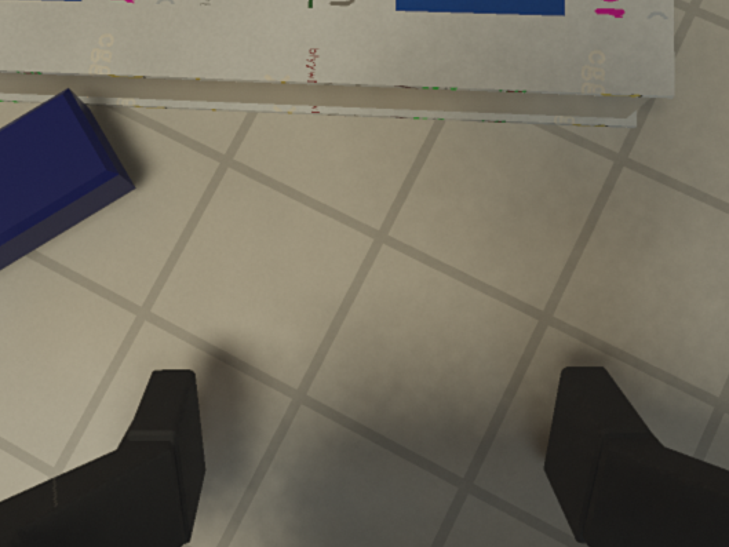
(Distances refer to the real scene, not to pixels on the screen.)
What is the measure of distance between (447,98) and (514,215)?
0.087 feet

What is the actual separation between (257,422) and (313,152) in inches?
2.17

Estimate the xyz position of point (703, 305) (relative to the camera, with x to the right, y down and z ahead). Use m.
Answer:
(0.064, 0.006, 0.130)

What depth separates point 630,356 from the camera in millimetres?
128

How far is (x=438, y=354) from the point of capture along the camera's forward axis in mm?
127

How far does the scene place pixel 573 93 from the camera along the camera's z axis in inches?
4.65

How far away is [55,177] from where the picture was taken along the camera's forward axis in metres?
0.12

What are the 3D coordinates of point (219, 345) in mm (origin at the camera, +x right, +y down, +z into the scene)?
(-29, 14, 125)

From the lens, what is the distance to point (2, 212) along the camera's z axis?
4.50 inches

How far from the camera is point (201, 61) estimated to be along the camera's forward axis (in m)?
0.12

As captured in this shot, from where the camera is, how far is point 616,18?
120 millimetres

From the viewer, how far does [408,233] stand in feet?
0.42

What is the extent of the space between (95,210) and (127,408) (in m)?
0.04

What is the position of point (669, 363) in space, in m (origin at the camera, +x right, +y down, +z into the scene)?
(0.057, 0.017, 0.128)

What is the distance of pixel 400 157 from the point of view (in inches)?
5.18
